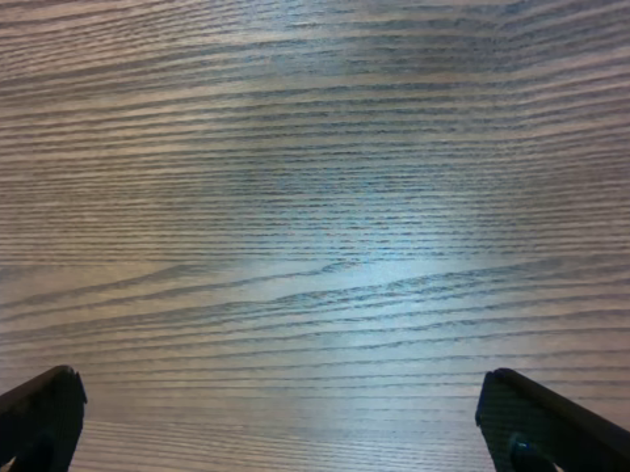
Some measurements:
> Check whether the distance from the camera to the spot at pixel 424,47 exceeds 65mm. Reply YES or NO.
YES
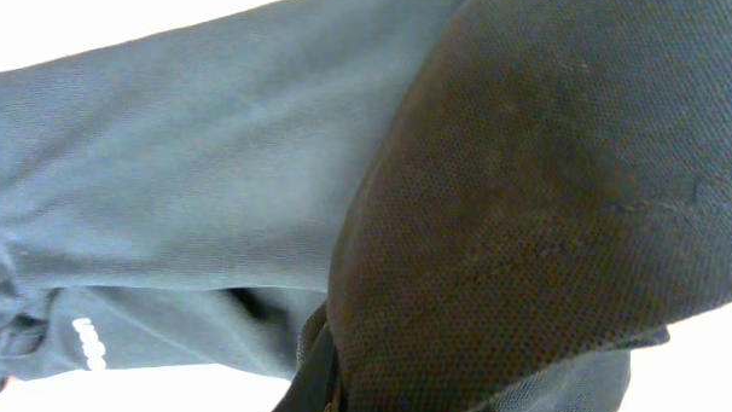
> Check whether the distance from the camera to the spot at pixel 216,19 exceeds 220mm. Reply YES or NO.
NO
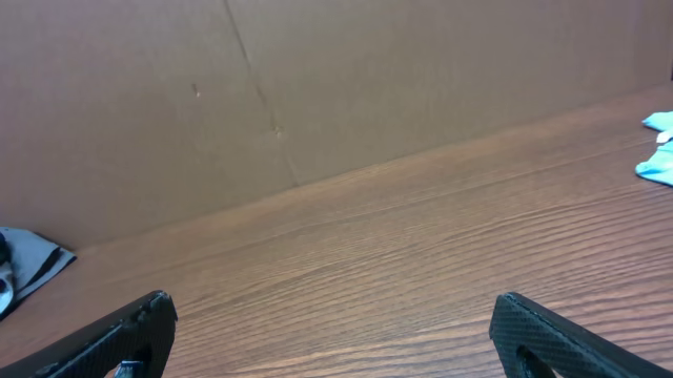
> Check whether the distance from the camera to the spot at pixel 261,95 exceeds 1000mm. Reply YES or NO.
NO
